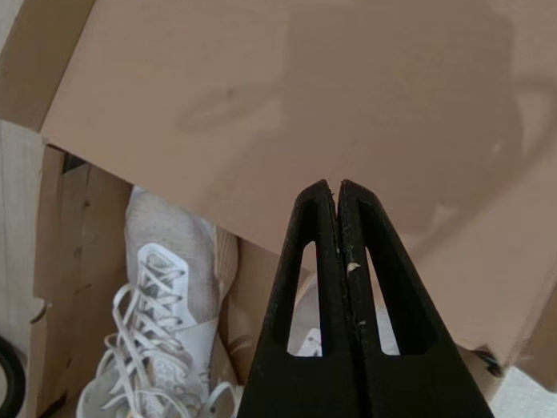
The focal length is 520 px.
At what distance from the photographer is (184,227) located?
1.405 ft

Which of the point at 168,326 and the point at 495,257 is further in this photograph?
the point at 168,326

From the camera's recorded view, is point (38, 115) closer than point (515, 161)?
No

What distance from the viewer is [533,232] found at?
25.0cm

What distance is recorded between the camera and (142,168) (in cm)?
33.8

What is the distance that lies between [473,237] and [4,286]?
2.026ft

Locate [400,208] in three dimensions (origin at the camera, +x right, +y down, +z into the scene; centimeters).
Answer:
(6.6, 0.0, 27.5)

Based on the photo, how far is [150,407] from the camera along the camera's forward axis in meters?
0.42

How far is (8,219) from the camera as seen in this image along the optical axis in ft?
2.06

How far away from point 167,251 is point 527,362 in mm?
287

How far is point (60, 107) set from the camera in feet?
1.21

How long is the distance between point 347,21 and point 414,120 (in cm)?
6.6

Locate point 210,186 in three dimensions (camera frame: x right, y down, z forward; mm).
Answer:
(-42, -13, 319)

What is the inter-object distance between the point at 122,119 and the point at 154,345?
19.6 cm

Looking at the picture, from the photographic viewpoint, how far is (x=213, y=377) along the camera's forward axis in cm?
45.1

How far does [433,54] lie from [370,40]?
35 mm

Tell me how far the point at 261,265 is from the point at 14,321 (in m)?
0.41

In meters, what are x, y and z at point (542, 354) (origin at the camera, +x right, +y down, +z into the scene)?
(0.127, 0.070, 0.243)

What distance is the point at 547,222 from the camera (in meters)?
0.25

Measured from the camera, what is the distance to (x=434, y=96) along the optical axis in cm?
26.8

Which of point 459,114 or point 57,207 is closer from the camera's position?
point 459,114
